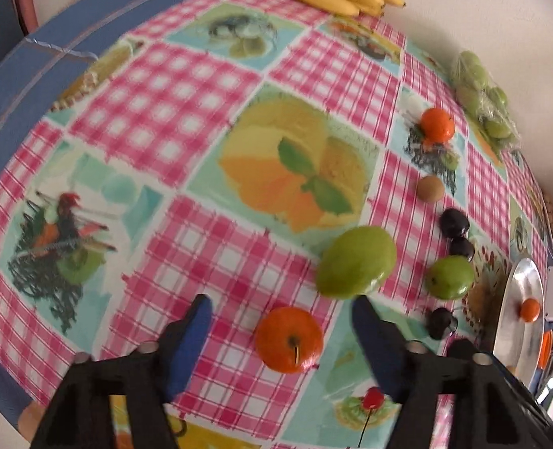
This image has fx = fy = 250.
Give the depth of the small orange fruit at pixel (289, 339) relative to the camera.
4.4 in

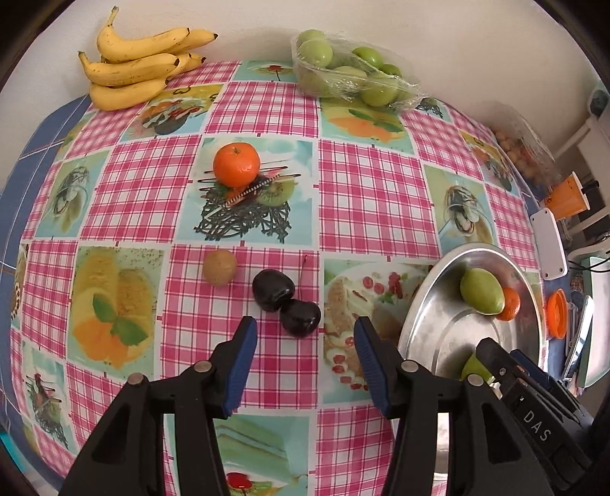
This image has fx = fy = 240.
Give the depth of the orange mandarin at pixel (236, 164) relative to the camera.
6.6 in

